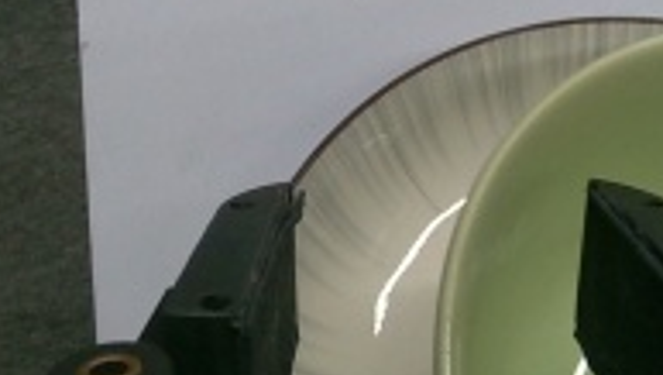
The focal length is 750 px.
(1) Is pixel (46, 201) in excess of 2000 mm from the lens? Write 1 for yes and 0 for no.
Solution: 0
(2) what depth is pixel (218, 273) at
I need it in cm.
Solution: 8.1
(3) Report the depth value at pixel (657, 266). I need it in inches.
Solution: 3.1
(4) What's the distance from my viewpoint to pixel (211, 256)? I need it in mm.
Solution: 84
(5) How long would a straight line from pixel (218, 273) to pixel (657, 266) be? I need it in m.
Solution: 0.047
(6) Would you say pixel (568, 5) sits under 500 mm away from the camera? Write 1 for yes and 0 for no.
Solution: 1
